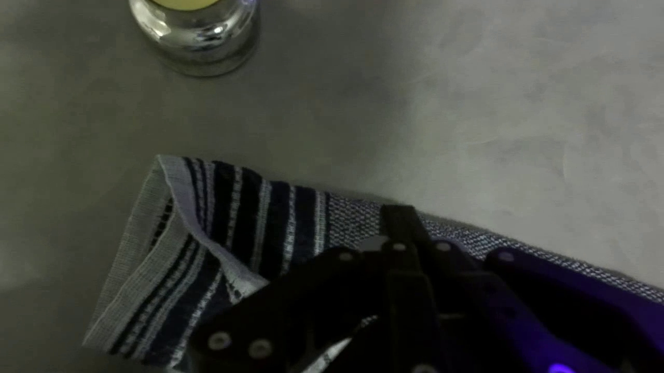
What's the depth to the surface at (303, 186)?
~26.5 centimetres.
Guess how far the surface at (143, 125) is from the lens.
~25.8 centimetres.
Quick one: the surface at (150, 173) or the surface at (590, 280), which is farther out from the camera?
The surface at (150, 173).
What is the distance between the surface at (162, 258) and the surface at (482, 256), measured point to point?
~21.1 centimetres.
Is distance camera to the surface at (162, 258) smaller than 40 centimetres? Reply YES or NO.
YES.
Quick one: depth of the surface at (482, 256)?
~26.9 centimetres.
